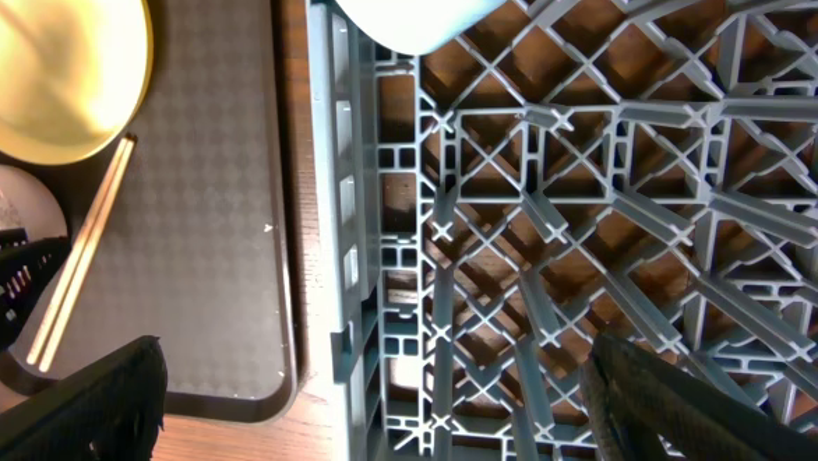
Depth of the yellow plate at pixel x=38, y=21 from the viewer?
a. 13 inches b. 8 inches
a.
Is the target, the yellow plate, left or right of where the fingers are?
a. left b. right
a.
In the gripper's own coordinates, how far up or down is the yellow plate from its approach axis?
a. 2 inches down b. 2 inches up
b.
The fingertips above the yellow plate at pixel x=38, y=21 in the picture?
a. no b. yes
a.
